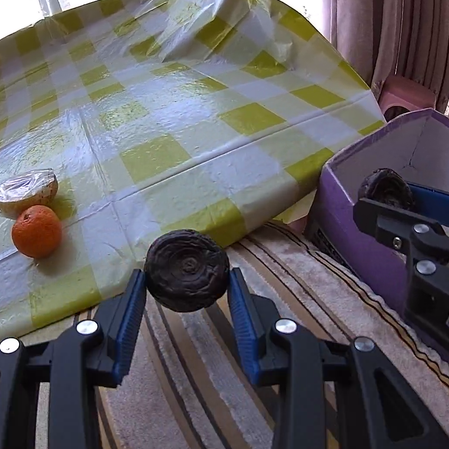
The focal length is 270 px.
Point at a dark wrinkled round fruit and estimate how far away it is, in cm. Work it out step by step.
Location: (186, 270)
Edges: (144, 271), (229, 271)
Span in pixels = 229 - 144 = 85 px
Physical span ≈ 3.8 cm
Distance = focal length * physical span / span in pixels = 270 * 3.8 / 85 = 12.1 cm
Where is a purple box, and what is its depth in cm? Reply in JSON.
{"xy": [354, 238], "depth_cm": 17.5}
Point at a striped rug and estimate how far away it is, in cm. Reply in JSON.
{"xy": [211, 381], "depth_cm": 10.4}
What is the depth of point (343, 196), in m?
0.18
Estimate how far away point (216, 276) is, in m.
0.11
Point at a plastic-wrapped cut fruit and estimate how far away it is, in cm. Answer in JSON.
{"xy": [26, 191], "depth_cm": 19.3}
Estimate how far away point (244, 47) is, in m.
0.37
